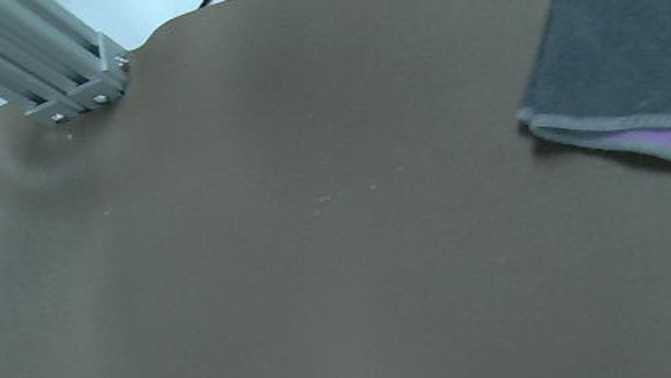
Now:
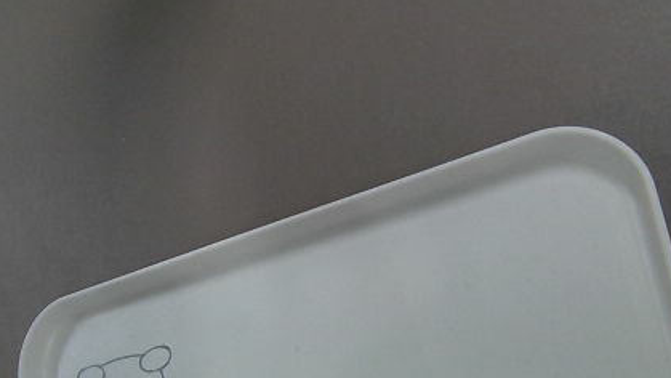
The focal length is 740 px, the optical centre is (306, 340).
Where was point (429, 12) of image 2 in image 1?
[236, 311]
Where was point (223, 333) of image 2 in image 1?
out of view
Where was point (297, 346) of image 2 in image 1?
out of view
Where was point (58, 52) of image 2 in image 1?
out of view
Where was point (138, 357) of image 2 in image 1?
out of view
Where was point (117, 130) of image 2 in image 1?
out of view
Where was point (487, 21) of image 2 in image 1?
[276, 331]
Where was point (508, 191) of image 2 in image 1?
out of view
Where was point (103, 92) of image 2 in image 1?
out of view
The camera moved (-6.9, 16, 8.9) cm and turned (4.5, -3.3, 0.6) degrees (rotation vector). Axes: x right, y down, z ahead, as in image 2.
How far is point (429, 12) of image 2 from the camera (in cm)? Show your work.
Same point in image 1: (236, 311)
Lens distortion: small
With the camera's turn undone = (236, 311) rotated by (-4.5, 3.3, -0.6) degrees = (279, 370)
Disparity in y = 370 − 12 = 358 px
Pixels from centre = 370 − 340 = 30 px
Depth = (focal length × move down − pixels from centre × move ahead) / disparity = (740 × 16 − 30 × 8.9) / 358 = (11840 − 267) / 358 = 11573 / 358 = 32.3 cm
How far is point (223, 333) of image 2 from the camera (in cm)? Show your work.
Same point in image 1: out of view, so can't triangulate
Estimated depth ≈ 34.3 cm
